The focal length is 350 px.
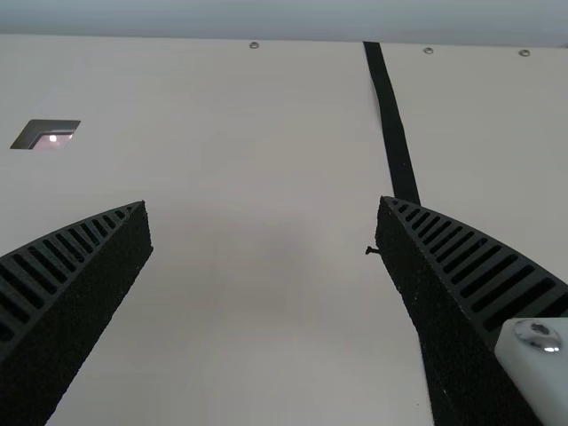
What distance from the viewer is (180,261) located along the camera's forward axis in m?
0.304

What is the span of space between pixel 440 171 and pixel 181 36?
45.7 cm

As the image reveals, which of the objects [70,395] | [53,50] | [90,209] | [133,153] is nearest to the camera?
[70,395]

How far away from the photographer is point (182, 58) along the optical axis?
49.7 centimetres

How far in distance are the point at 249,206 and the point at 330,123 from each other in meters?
0.150

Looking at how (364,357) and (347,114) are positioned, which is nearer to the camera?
(364,357)

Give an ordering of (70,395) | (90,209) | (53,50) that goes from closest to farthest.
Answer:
(70,395) → (90,209) → (53,50)

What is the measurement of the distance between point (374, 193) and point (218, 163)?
166 millimetres

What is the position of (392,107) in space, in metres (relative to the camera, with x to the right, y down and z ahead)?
(0.132, -0.129, 0.426)

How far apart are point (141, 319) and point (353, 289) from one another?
0.171 metres

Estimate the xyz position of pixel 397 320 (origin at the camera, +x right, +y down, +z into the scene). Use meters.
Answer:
(0.088, 0.085, 0.271)

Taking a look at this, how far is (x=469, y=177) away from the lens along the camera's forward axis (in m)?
0.359

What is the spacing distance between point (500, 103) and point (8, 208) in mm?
567

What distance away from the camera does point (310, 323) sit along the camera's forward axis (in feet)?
0.888

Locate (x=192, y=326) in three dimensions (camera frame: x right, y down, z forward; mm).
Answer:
(-72, 88, 270)

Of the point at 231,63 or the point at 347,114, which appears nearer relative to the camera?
the point at 347,114

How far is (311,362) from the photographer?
25.3cm

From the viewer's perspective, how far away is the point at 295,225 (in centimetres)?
32.6

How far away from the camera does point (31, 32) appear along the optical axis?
1.874 ft

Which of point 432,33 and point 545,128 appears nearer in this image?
point 545,128

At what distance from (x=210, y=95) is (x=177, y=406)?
352mm

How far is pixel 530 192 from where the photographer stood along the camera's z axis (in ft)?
1.144

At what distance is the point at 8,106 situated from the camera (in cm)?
43.3
